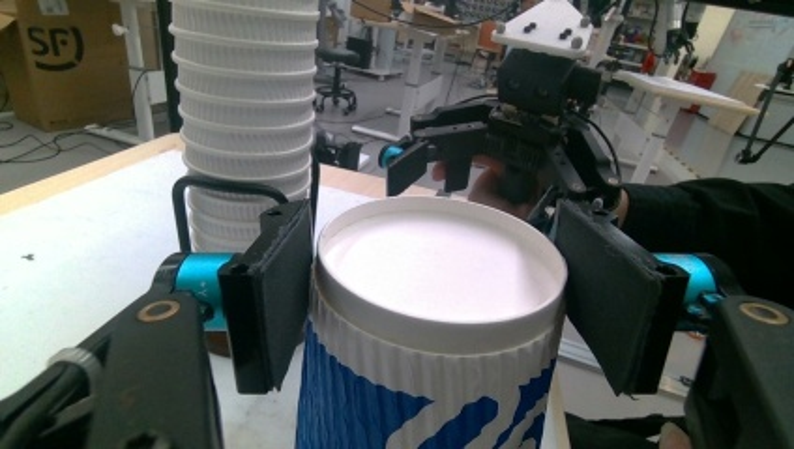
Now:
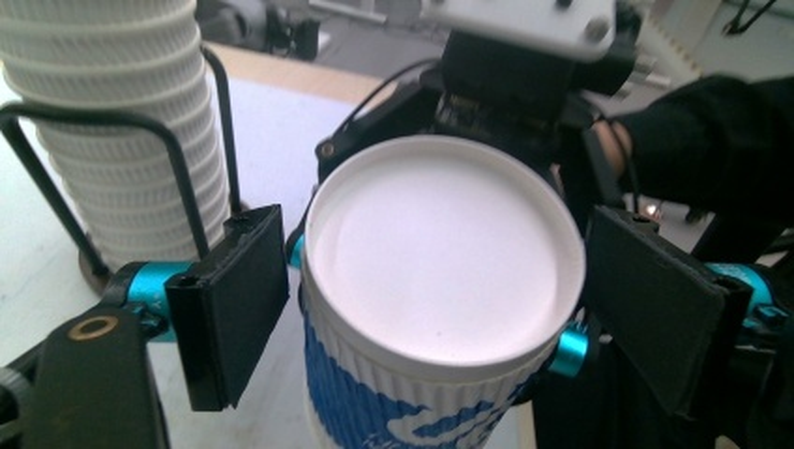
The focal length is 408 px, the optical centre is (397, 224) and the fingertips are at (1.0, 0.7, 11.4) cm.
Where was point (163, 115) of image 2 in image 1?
[282, 189]
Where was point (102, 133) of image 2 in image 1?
[239, 199]
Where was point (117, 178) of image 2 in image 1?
[239, 235]
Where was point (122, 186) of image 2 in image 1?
[240, 241]
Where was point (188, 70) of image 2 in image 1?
[302, 160]
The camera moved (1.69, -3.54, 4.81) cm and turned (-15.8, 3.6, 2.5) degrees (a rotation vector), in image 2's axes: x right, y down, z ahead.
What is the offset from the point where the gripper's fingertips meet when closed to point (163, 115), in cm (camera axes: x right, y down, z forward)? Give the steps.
In image 1: (282, 189)
Lens distortion: small
Corrected for the turn = (282, 189) rotated by (15.8, -3.6, -2.5) degrees = (241, 74)
Parallax in x = 241 - 163 = 78 px
Pixels from centre = 241 - 397 = -156 px
Depth = (focal length * move right - pixels from centre * move ahead) / parallax = (408 * 1.69 - (-156) * 4.81) / 78 = (689.52 - (-750.36)) / 78 = 1439.88 / 78 = 18.5 cm
Right of the camera = (x - centre x) * depth / focal length = (163 - 397) * 18.5 / 408 = -10.6 cm
Down from the camera = (y - centre y) * depth / focal length = (115 - 224) * 18.5 / 408 = -4.9 cm
From the fingertips = (right, down, depth) - fingertips = (-10.6, -4.9, 18.5) - (1.0, 0.7, 11.4) = (-11.6, -5.6, 7.1) cm
Would closing now pinch that exact spot? no
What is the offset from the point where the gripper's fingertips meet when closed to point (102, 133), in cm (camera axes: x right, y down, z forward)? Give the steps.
In image 1: (239, 199)
Lens distortion: small
Corrected for the turn = (239, 199) rotated by (15.8, -3.6, -2.5) degrees = (195, 87)
Parallax in x = 195 - 102 = 93 px
Pixels from centre = 195 - 397 = -202 px
Depth = (focal length * move right - pixels from centre * move ahead) / parallax = (408 * 1.69 - (-202) * 4.81) / 93 = (689.52 - (-971.62)) / 93 = 1661.14 / 93 = 17.9 cm
Right of the camera = (x - centre x) * depth / focal length = (102 - 397) * 17.9 / 408 = -12.9 cm
Down from the camera = (y - centre y) * depth / focal length = (133 - 224) * 17.9 / 408 = -4.0 cm
From the fingertips = (right, down, depth) - fingertips = (-12.9, -4.0, 17.9) - (1.0, 0.7, 11.4) = (-13.9, -4.7, 6.5) cm
Would closing now pinch that exact spot? no
